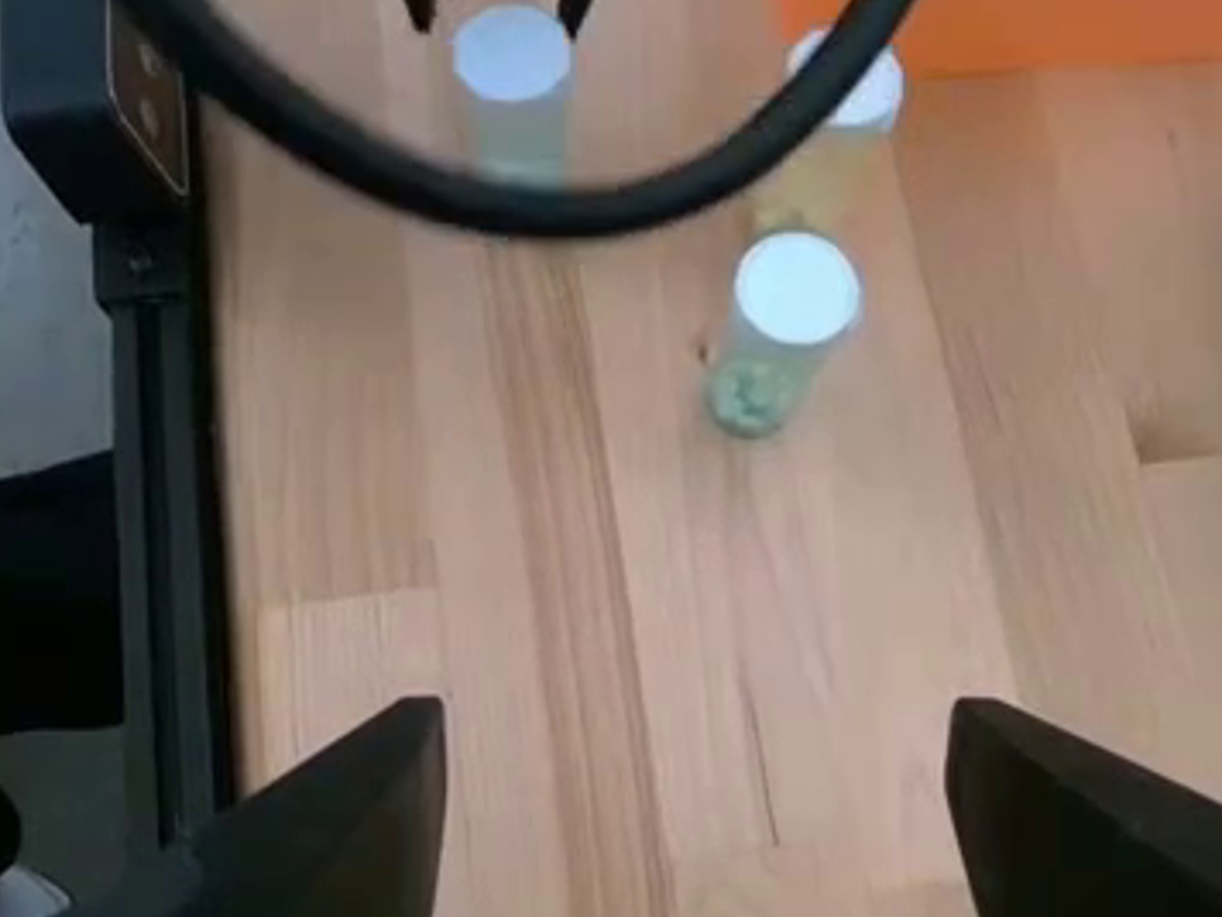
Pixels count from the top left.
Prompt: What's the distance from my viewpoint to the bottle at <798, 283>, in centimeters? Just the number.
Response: 24.0

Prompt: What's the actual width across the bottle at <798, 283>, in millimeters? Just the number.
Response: 22

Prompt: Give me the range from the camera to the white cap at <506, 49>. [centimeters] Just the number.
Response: 25.2

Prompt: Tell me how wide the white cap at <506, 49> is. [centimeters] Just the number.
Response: 2.7

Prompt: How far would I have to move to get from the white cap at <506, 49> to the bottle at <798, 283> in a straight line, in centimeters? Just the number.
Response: 8.6

